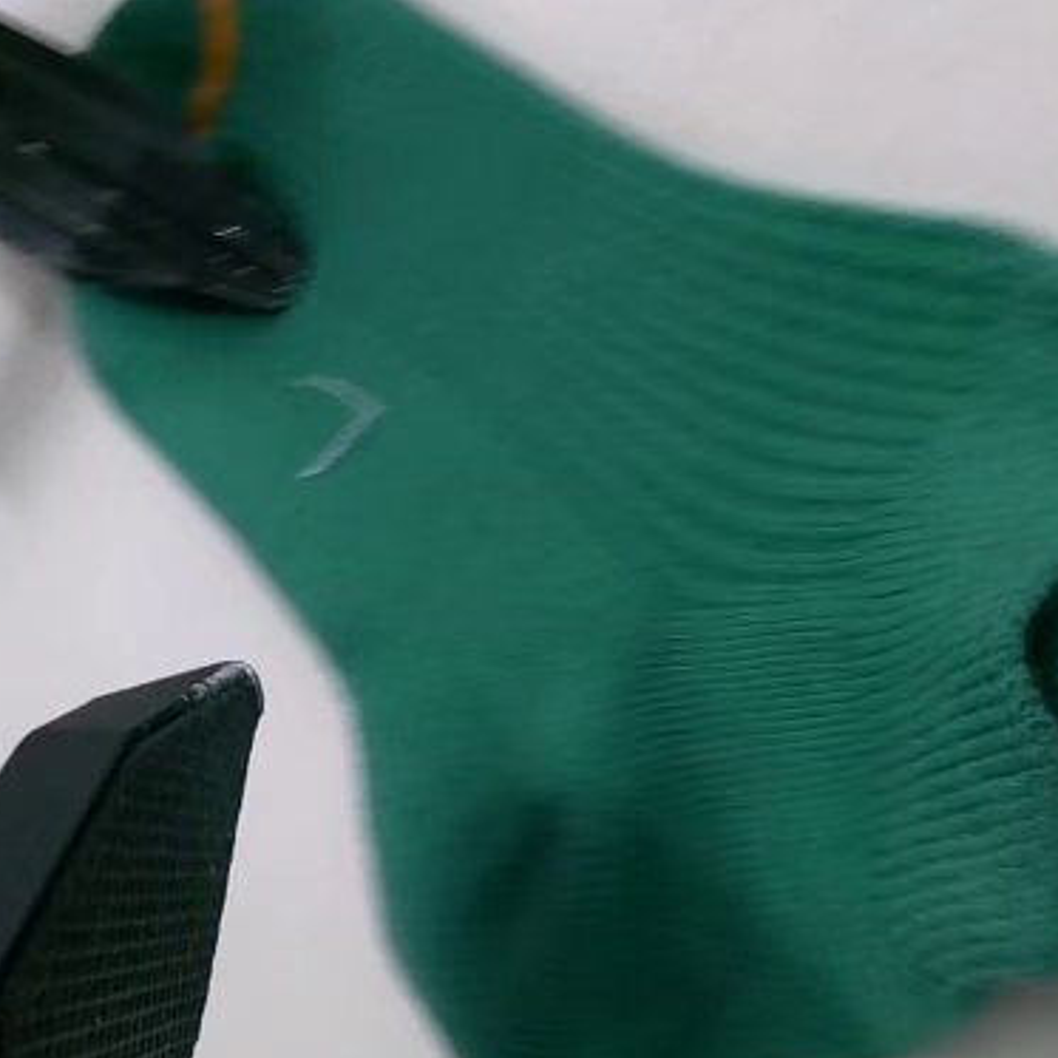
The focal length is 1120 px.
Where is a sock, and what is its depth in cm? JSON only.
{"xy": [687, 619], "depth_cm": 11.3}
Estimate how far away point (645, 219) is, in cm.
13.4
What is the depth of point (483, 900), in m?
0.115
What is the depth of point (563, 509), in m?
0.131
